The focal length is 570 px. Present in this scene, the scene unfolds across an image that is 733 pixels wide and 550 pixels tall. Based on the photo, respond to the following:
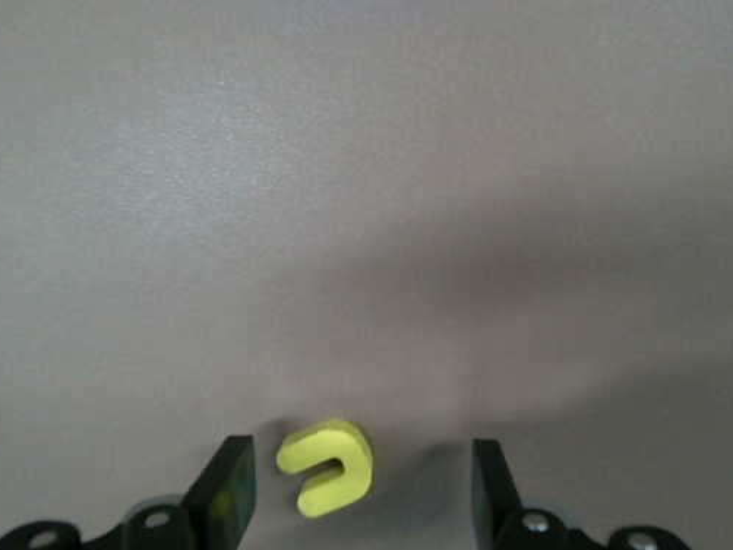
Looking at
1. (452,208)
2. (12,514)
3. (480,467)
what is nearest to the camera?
(480,467)

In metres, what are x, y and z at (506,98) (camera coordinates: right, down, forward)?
(0.039, -0.049, 0.153)

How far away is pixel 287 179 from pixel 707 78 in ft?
0.393

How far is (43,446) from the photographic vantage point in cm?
17.9

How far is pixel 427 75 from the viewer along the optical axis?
15.5 cm

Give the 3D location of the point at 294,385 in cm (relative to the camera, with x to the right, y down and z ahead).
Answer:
(-2.1, 3.2, 16.9)

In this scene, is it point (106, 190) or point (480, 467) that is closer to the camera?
point (480, 467)

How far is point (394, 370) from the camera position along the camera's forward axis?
0.165 meters

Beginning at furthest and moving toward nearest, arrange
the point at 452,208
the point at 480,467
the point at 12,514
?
the point at 12,514 → the point at 452,208 → the point at 480,467

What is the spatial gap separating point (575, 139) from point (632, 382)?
0.072 m

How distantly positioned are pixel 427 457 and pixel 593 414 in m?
0.050

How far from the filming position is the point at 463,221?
158mm

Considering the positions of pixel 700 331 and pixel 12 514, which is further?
pixel 12 514

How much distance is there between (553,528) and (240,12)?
150mm

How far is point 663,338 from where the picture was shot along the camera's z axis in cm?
15.7

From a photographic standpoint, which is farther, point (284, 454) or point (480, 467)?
point (284, 454)

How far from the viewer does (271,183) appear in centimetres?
16.2

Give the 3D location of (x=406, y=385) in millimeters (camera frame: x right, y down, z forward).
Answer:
(12, 32, 166)

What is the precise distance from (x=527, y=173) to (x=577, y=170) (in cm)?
1.4

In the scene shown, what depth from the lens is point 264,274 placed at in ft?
0.543

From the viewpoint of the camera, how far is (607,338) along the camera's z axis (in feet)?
0.521

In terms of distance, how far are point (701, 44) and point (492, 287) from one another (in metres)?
0.088

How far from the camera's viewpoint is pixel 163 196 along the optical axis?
0.166 meters
